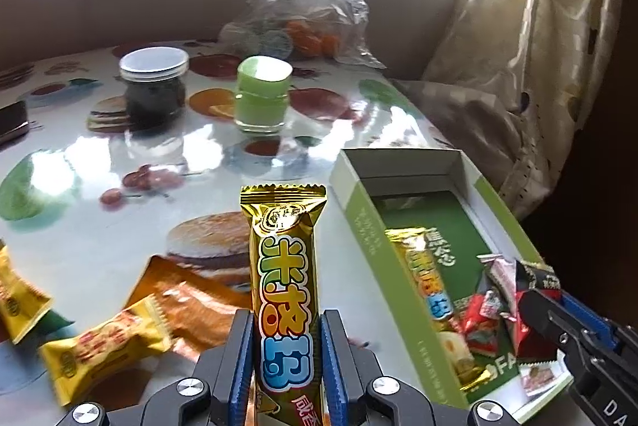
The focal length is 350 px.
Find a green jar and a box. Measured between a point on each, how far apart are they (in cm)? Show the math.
Green jar: at (262, 85), depth ≈ 29.3 cm
Box: at (384, 189), depth ≈ 30.0 cm
Offset across the image ≈ 14.5 cm
Depth offset = 30.0 - 29.3 = 0.7 cm
Total distance = sqrt(offset across the image^2 + depth offset^2) = sqrt(14.5^2 + 0.7^2) = 14.5 cm
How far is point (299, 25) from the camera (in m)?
0.425
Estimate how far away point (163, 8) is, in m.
0.447
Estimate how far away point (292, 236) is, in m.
0.124
